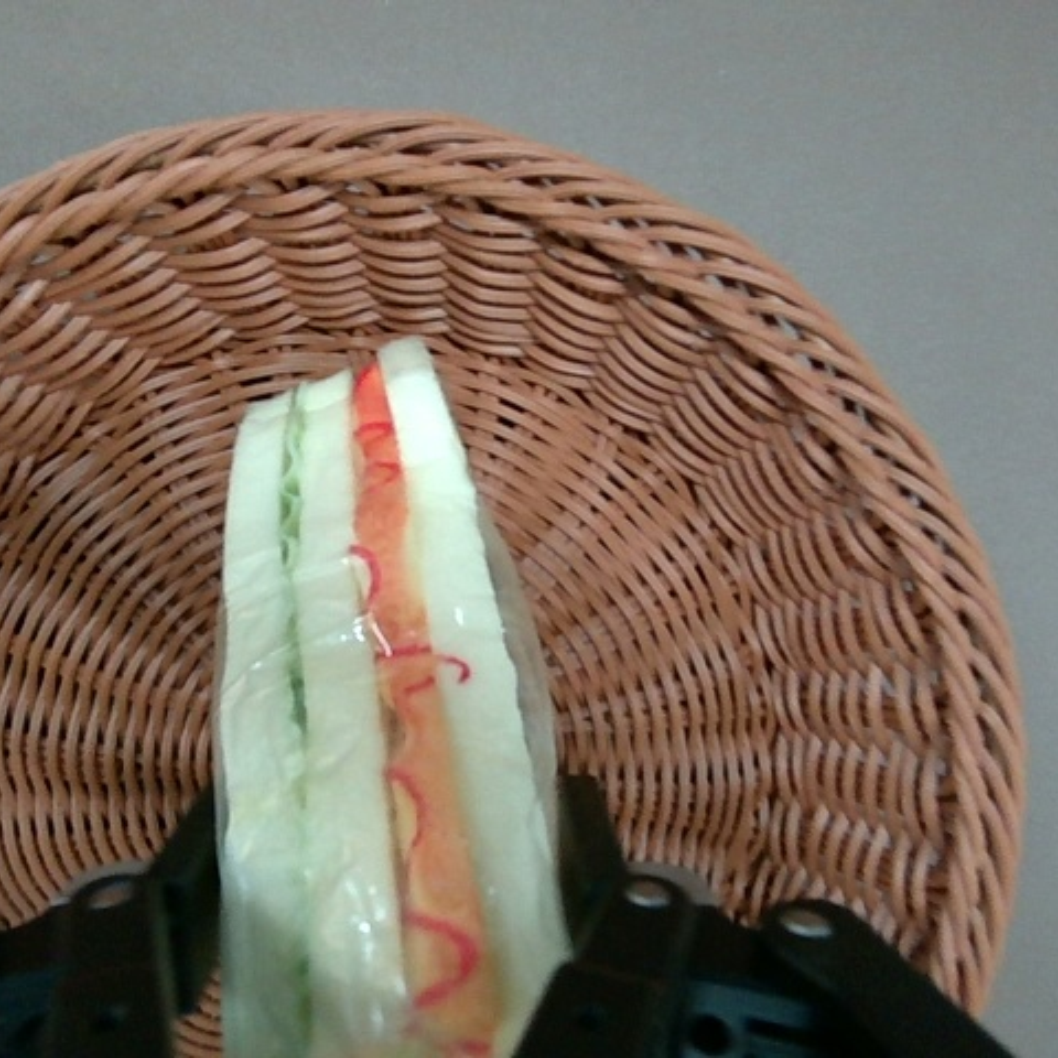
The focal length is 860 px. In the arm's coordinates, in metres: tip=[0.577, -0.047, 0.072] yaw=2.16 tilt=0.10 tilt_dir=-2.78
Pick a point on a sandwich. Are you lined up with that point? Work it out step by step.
Sandwich: pixel (389, 728)
Where the gripper would land: (409, 814)
Error right in the image ≈ -0.002 m
Error up in the image ≈ 0.026 m
Image right, in the arm's axes = (cos(yaw), sin(yaw)) = (cos(2.16), sin(2.16)) = (-0.556, 0.831)
Image up, in the arm's axes = (-sin(yaw), cos(yaw)) = (-0.831, -0.556)
Move = error right × image right + error up × image up = -0.002 × (-0.556, 0.831) + 0.026 × (-0.831, -0.556) = (-0.020, -0.016) m
Target = tip + move = (0.577, -0.047) + (-0.020, -0.016) = (0.557, -0.063) m
Distance to move = √((-0.020)² + (-0.016)²) = 0.026 m
Lined up (within 0.02 m)? 0.026 ≥ 0.02, so no
